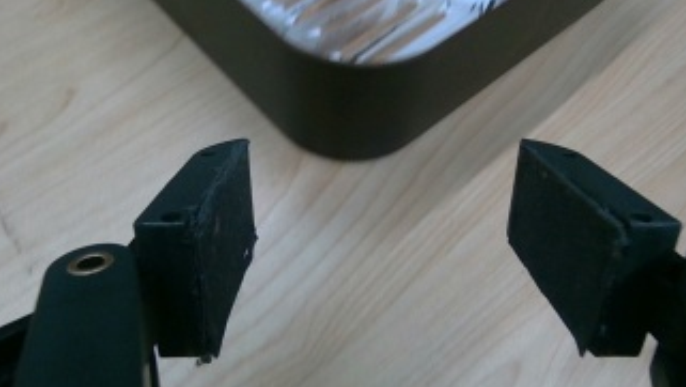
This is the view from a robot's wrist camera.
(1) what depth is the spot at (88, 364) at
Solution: 0.055 m
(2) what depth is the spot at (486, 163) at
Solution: 0.219 m
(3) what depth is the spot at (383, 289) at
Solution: 0.187 m
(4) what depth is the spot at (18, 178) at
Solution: 0.203 m
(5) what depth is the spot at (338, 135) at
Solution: 0.198 m
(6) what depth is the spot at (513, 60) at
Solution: 0.242 m
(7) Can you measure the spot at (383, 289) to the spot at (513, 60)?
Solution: 0.143 m
